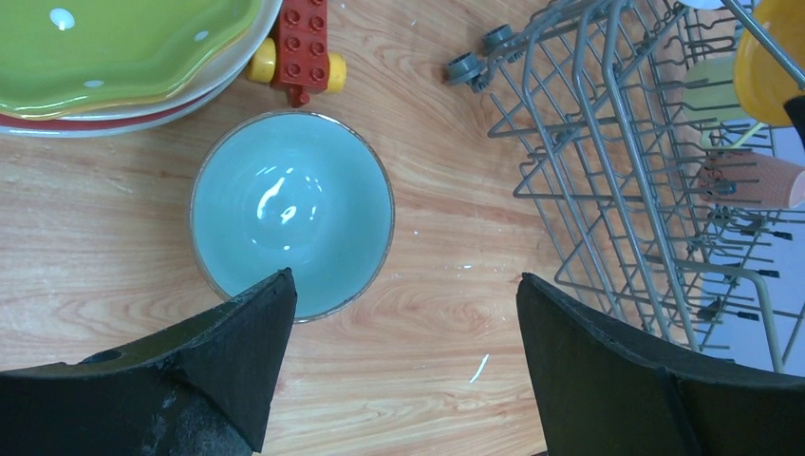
### To end up at the yellow bowl at 764,85, does the lime-green dotted plate at 96,54 have to move farther from the camera or closer to it?
farther

### How should the gripper move laterally to back off from the yellow bowl at 764,85: to the right or to the left?
left

### If the lime-green dotted plate at 96,54 were picked up and set down at the yellow bowl at 764,85, which way would it have moved across the image: left or right?
right

